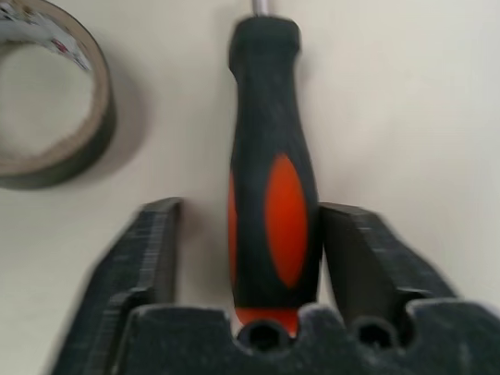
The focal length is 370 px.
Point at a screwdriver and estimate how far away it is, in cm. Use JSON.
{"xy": [274, 235], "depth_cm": 9.2}
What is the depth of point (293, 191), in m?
0.10
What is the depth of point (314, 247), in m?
0.10
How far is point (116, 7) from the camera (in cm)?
11.2
